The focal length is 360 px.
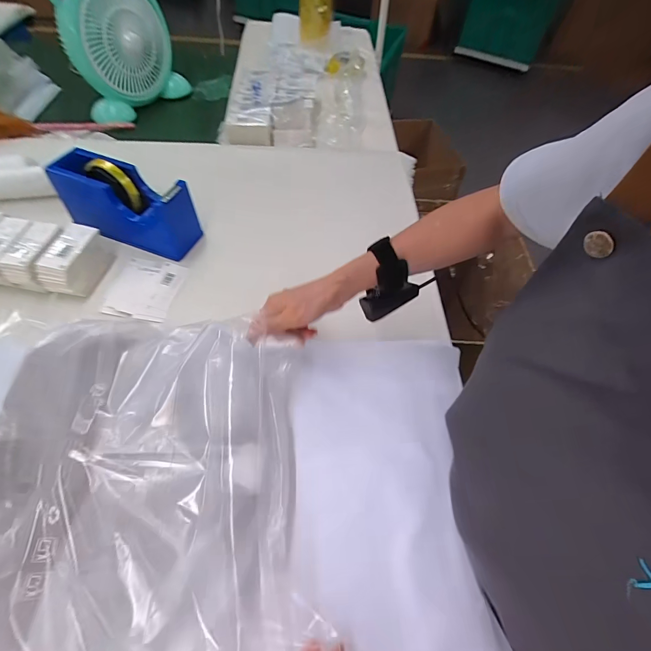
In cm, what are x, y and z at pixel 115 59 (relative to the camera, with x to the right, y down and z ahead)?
(-46.6, -59.1, 80.0)

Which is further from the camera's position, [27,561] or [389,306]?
[389,306]

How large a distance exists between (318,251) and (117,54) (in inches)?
24.62

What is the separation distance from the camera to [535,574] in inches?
8.51

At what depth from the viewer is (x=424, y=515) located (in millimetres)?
379

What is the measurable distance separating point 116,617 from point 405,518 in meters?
0.26

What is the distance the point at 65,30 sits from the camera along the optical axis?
739mm

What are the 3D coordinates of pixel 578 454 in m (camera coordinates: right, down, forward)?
(0.134, 0.069, 0.192)

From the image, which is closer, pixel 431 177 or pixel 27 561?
pixel 27 561

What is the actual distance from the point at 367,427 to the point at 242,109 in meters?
0.73

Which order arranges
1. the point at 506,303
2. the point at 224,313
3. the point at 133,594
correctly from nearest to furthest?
the point at 133,594 → the point at 506,303 → the point at 224,313

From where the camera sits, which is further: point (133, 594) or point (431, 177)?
point (431, 177)

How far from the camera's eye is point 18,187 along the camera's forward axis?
0.64 meters

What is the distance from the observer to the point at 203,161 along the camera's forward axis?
0.83 meters

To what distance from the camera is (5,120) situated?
0.73 metres

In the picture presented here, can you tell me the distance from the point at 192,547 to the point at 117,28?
101.0 cm

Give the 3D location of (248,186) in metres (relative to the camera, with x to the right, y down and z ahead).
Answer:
(-0.172, -0.311, 0.805)

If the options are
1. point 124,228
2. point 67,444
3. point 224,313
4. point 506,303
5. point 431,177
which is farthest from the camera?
point 431,177

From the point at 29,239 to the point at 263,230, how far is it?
0.50 meters

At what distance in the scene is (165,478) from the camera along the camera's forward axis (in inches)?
12.65

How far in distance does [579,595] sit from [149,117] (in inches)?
42.19

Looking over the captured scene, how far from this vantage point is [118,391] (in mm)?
363

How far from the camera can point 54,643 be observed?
248 mm
